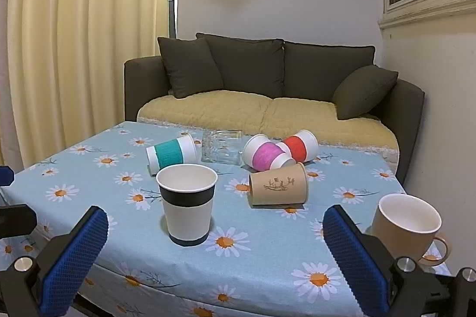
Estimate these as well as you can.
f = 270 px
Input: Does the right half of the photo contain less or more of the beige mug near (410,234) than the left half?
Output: more
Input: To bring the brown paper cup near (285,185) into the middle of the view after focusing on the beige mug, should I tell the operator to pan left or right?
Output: left
